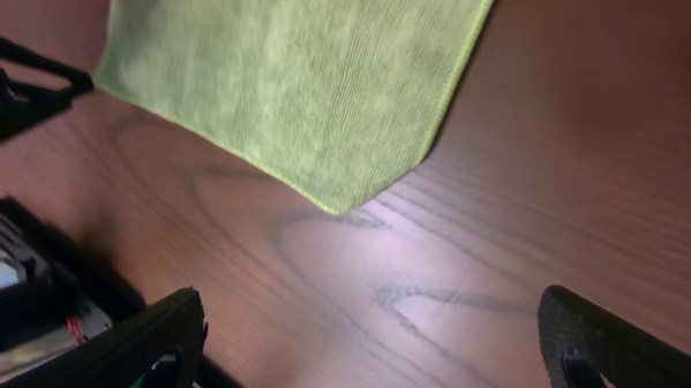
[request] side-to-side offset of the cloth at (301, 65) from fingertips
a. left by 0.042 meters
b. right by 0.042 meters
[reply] a. left by 0.042 meters
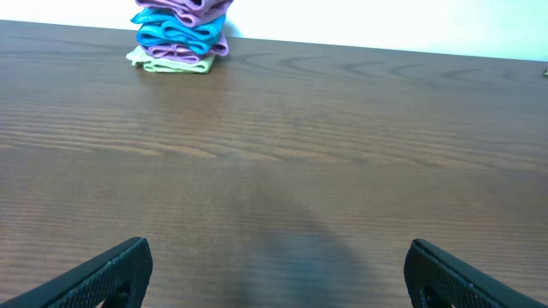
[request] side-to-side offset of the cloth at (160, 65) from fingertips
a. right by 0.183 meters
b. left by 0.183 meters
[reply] b. left by 0.183 meters
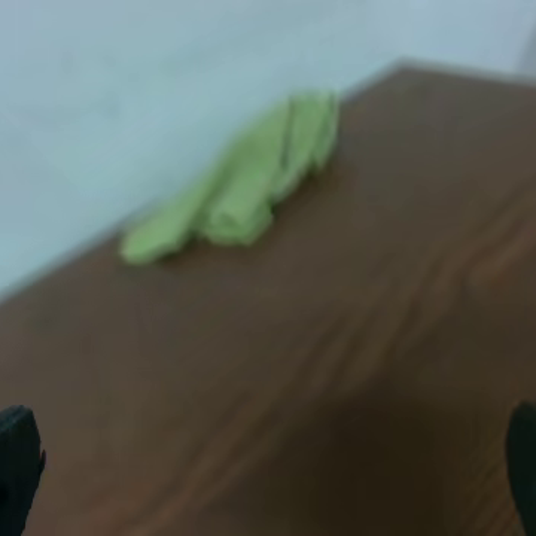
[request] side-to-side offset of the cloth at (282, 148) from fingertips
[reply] Right by 0.012 meters.
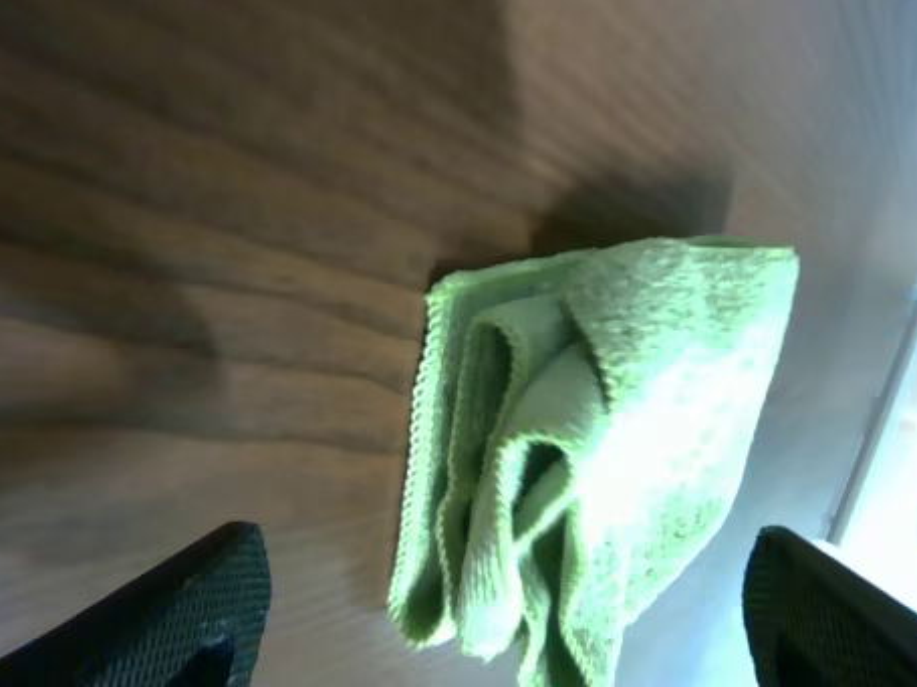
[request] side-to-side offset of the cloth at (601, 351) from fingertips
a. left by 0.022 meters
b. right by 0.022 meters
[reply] b. right by 0.022 meters
